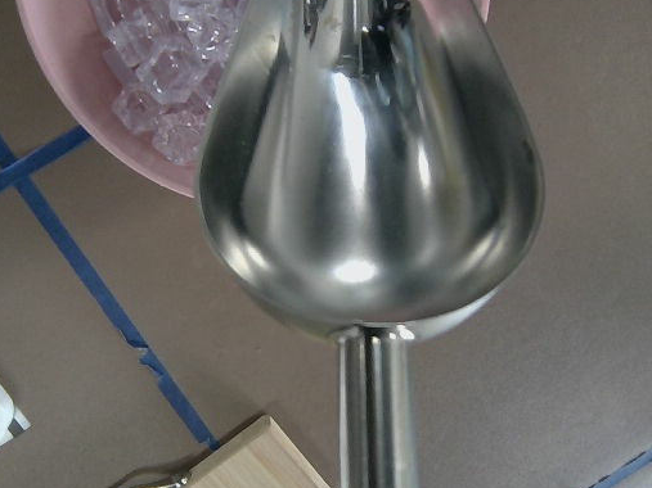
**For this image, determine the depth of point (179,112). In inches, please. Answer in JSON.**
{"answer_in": 11.1}

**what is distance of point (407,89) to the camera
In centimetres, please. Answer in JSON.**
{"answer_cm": 12.8}

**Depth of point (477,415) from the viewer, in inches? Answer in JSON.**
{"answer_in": 16.1}

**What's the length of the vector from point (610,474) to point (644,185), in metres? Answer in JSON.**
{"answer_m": 0.213}

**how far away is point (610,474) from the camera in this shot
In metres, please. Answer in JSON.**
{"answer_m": 0.437}

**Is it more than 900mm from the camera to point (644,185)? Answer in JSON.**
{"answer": false}

